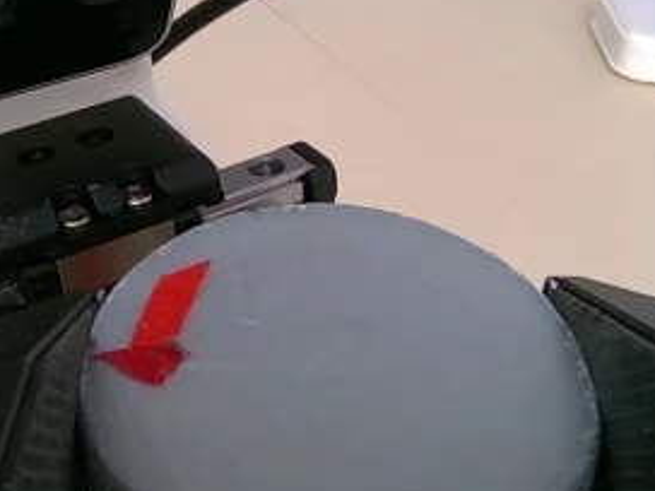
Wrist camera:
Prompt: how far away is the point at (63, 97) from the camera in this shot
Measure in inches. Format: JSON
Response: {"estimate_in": 6.0}

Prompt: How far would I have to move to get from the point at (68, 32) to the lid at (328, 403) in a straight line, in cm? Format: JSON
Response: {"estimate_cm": 8.2}

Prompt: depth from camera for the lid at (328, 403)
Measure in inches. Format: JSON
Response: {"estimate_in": 3.3}

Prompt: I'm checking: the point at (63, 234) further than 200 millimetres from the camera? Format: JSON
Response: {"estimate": false}

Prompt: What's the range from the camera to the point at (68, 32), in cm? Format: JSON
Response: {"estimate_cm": 14.0}

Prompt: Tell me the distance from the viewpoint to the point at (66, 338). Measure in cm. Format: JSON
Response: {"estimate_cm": 8.3}

